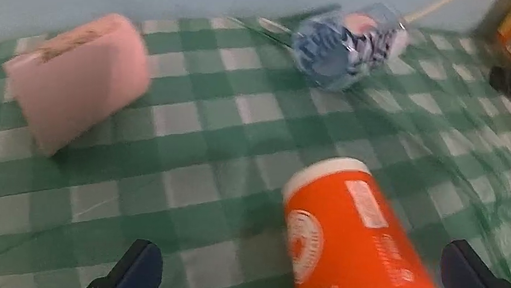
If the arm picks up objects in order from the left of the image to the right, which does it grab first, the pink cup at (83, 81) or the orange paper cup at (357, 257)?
the pink cup
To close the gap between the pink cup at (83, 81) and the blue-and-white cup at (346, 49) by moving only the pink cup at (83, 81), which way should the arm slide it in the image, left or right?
right
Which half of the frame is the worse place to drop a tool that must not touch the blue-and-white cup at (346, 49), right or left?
right
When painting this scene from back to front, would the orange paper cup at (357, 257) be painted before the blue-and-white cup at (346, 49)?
no
